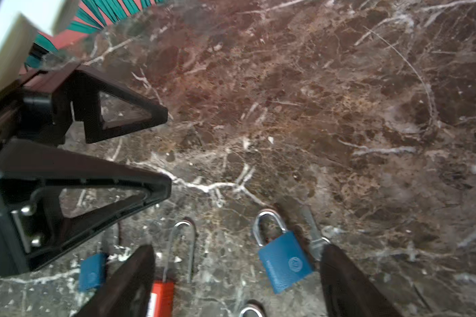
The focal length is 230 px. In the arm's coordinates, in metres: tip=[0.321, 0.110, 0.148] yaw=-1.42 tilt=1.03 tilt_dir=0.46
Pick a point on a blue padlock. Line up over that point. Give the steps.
Blue padlock: pixel (282, 256)
Going straight down, the gripper lands at: (302, 256)
Error right in the picture ≈ -0.016 m
Error up in the picture ≈ -0.001 m
Picture right, in the arm's axes = (cos(yaw), sin(yaw)) = (cos(-1.42), sin(-1.42)) = (0.150, -0.989)
Picture up, in the arm's axes = (-sin(yaw), cos(yaw)) = (0.989, 0.150)
Move = error right × picture right + error up × picture up = -0.016 × (0.150, -0.989) + (-0.001) × (0.989, 0.150) = (-0.003, 0.016) m
Target = tip + move = (0.321, 0.110) + (-0.003, 0.016) = (0.318, 0.126) m
Length of the move = √((-0.003)² + 0.016²) = 0.016 m
Lined up already (within 0.02 m)? 0.016 < 0.02, so yes
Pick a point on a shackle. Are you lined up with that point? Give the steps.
Shackle: pixel (266, 211)
Going straight down, the gripper lands at: (302, 256)
Error right in the picture ≈ -0.029 m
Error up in the picture ≈ 0.036 m
Picture right, in the arm's axes = (cos(yaw), sin(yaw)) = (cos(-1.42), sin(-1.42)) = (0.150, -0.989)
Picture up, in the arm's axes = (-sin(yaw), cos(yaw)) = (0.989, 0.150)
Move = error right × picture right + error up × picture up = -0.029 × (0.150, -0.989) + 0.036 × (0.989, 0.150) = (0.031, 0.034) m
Target = tip + move = (0.321, 0.110) + (0.031, 0.034) = (0.352, 0.144) m
Length of the move = √(0.031² + 0.034²) = 0.046 m
Lined up (within 0.02 m)? 0.046 ≥ 0.02, so no
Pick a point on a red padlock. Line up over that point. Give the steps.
Red padlock: pixel (160, 306)
Going straight down, the gripper lands at: (302, 256)
Error right in the picture ≈ -0.144 m
Error up in the picture ≈ -0.040 m
Picture right, in the arm's axes = (cos(yaw), sin(yaw)) = (cos(-1.42), sin(-1.42)) = (0.150, -0.989)
Picture up, in the arm's axes = (-sin(yaw), cos(yaw)) = (0.989, 0.150)
Move = error right × picture right + error up × picture up = -0.144 × (0.150, -0.989) + (-0.040) × (0.989, 0.150) = (-0.061, 0.136) m
Target = tip + move = (0.321, 0.110) + (-0.061, 0.136) = (0.260, 0.246) m
Length of the move = √((-0.061)² + 0.136²) = 0.149 m
Lined up already (within 0.02 m)? 0.149 ≥ 0.02, so no
